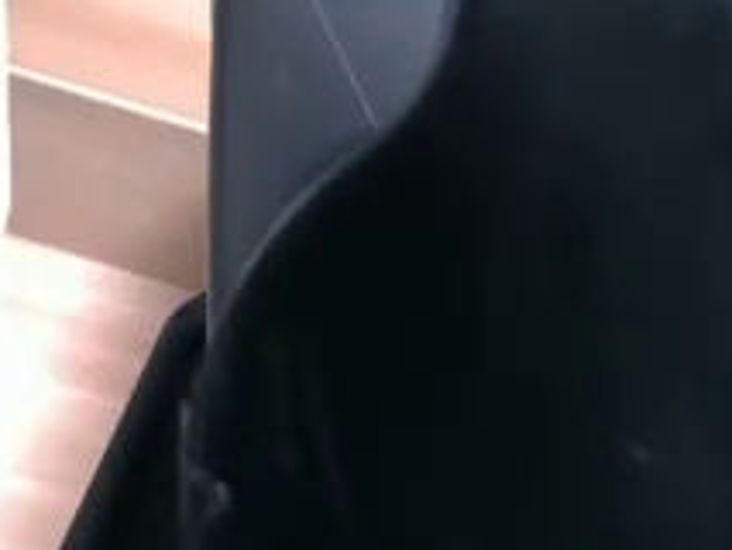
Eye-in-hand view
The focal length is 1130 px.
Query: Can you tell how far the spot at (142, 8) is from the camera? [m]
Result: Around 0.89 m.
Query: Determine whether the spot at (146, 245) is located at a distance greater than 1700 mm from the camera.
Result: No.
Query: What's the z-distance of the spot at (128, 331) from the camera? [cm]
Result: Around 90 cm.
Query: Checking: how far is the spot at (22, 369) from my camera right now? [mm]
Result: Around 812 mm.
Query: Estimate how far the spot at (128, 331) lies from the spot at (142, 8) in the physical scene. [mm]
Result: Around 251 mm.
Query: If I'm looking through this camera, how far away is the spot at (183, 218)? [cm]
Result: Around 94 cm.
